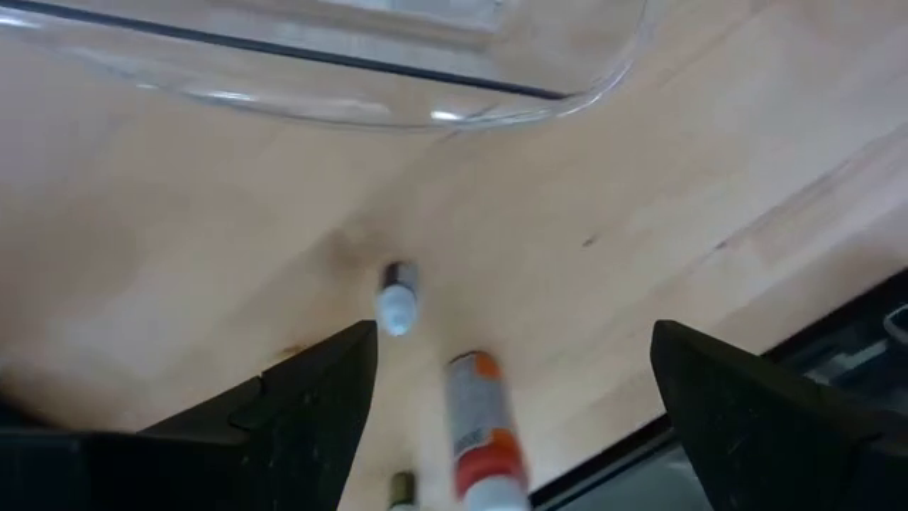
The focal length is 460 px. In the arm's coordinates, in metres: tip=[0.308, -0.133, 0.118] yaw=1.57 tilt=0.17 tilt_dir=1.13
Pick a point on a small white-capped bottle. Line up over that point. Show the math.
Small white-capped bottle: pixel (399, 301)
Going straight down, the gripper lands at: (439, 194)
Gap right in the picture ≈ -0.023 m
Gap up in the picture ≈ -0.042 m
Picture right, in the arm's axes = (cos(yaw), sin(yaw)) = (cos(1.57), sin(1.57)) = (0.001, 1.000)
Picture up, in the arm's axes = (-sin(yaw), cos(yaw)) = (-1.000, 0.001)
Move = gap right * picture right + gap up * picture up = -0.023 * (0.001, 1.000) + (-0.042) * (-1.000, 0.001) = (0.042, -0.023) m
Goal = tip + move = (0.308, -0.133) + (0.042, -0.023) = (0.350, -0.156) m
Distance to move = sqrt(0.042^2 + (-0.023)^2) = 0.048 m
Lined up to begin with (within 0.02 m)? 0.048 >= 0.02, so no
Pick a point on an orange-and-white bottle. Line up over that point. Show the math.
Orange-and-white bottle: pixel (478, 432)
Going straight down, the gripper lands at: (439, 194)
Gap right in the picture ≈ 0.010 m
Gap up in the picture ≈ -0.096 m
Picture right, in the arm's axes = (cos(yaw), sin(yaw)) = (cos(1.57), sin(1.57)) = (0.001, 1.000)
Picture up, in the arm's axes = (-sin(yaw), cos(yaw)) = (-1.000, 0.001)
Move = gap right * picture right + gap up * picture up = 0.010 * (0.001, 1.000) + (-0.096) * (-1.000, 0.001) = (0.096, 0.010) m
Goal = tip + move = (0.308, -0.133) + (0.096, 0.010) = (0.404, -0.123) m
Distance to move = sqrt(0.096^2 + 0.010^2) = 0.097 m
Lined up to begin with (within 0.02 m)? 0.097 >= 0.02, so no
